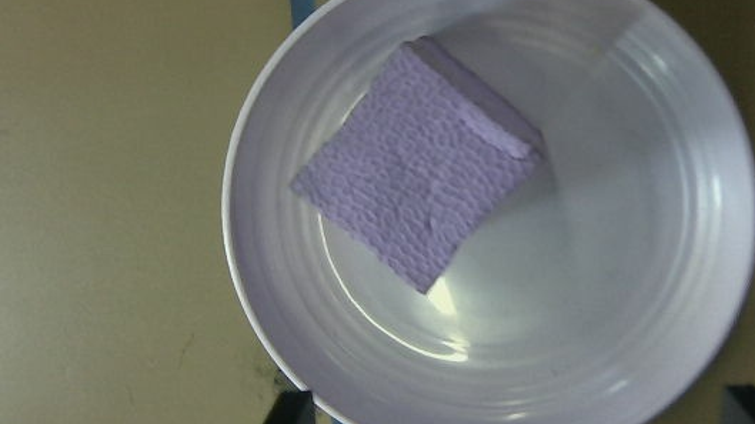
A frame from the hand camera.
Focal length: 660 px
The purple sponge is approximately 6.3 cm in width.
